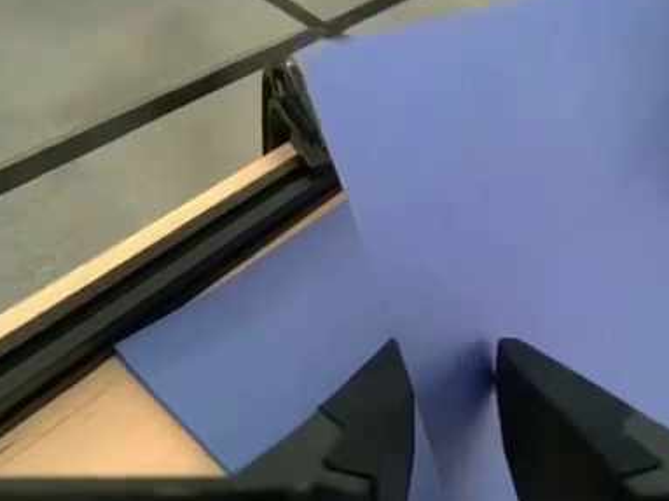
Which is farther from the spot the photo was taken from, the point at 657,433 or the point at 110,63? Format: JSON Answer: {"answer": "point at 110,63"}
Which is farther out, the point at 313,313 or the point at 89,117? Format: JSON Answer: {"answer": "point at 89,117"}
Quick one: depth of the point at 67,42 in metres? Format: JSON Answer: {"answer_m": 1.74}
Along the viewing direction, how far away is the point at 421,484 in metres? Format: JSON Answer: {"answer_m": 0.20}
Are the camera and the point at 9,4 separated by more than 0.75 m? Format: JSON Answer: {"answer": true}
